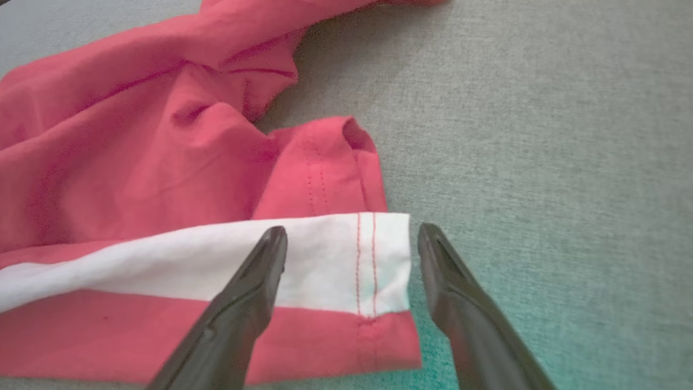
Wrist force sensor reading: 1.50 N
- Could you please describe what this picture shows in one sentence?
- A crumpled piece of red and white cloth lies on a grey fabric surface, with two dark gripper fingers reaching in from the bottom of the view.
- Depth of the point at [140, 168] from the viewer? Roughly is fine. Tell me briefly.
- The depth is 13 cm.
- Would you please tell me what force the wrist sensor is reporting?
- 1.50 N
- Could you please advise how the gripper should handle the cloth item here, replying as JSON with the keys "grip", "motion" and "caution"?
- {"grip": "pinch a fold or the stitched edge gently but firmly", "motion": "lift slowly so the fabric can hang freely", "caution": "avoid pinching the surface underneath"}
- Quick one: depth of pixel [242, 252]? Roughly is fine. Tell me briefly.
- The camera is 11 cm from pixel [242, 252].
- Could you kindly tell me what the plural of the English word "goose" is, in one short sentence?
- The plural of "goose" is "geese".
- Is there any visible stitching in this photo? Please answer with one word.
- Yes
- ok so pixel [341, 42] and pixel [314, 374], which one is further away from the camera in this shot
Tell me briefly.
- Pixel [341, 42] sits farther back.
